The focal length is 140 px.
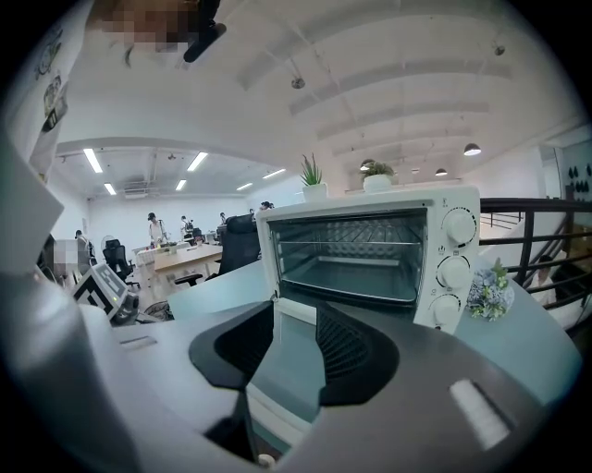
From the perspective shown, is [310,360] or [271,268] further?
[271,268]

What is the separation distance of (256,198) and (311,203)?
5.591m

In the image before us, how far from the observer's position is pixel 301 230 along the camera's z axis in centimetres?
41.7

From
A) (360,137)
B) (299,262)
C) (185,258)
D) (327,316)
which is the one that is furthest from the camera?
(360,137)

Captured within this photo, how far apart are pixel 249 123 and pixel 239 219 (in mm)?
2061

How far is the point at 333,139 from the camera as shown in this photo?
3.786m

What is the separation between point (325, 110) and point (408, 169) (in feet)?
12.725

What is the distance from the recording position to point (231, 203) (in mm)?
5288

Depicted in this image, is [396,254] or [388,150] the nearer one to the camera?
[396,254]

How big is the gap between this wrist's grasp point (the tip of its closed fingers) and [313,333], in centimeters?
23.1

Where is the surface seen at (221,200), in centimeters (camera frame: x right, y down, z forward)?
(-299.0, -136.2, 517.1)

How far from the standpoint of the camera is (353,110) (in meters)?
2.646

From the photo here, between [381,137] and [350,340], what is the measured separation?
5305 mm

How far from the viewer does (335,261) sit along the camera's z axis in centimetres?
46.9

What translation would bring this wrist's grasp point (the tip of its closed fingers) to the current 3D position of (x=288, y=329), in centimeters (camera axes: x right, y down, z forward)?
(-1.0, 16.7, 17.9)

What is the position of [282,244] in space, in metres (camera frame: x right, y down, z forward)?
(-0.035, 0.026, 0.367)

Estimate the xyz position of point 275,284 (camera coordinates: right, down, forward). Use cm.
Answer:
(-5.4, 13.1, 35.4)

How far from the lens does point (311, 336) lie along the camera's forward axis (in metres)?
0.256

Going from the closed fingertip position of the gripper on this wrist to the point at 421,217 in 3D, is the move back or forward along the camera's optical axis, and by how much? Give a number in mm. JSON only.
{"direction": "forward", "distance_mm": 60}

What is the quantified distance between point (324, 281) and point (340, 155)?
5364mm

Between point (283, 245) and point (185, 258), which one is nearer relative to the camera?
point (283, 245)

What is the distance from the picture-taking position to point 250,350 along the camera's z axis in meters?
0.067

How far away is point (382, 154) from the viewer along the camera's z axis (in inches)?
163.09

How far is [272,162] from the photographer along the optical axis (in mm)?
2631

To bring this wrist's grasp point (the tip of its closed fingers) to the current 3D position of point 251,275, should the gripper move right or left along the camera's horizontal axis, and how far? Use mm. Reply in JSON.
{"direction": "left", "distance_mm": 203}

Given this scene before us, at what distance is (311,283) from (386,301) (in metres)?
0.182

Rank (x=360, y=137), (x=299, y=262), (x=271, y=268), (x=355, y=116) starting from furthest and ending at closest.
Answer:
(x=360, y=137), (x=355, y=116), (x=299, y=262), (x=271, y=268)
